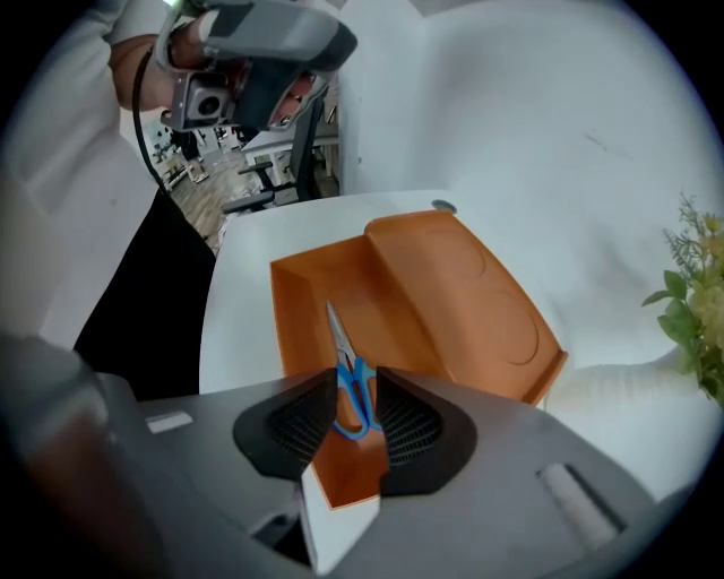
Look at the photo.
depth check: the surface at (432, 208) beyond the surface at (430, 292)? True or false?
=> True.
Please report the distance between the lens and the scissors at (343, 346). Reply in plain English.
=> Roughly 0.192 m.
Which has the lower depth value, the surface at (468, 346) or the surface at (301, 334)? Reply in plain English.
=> The surface at (468, 346), by the look of it.
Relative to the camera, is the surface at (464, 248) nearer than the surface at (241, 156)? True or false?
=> True.
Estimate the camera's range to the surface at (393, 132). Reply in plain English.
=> Looks like 0.500 m.
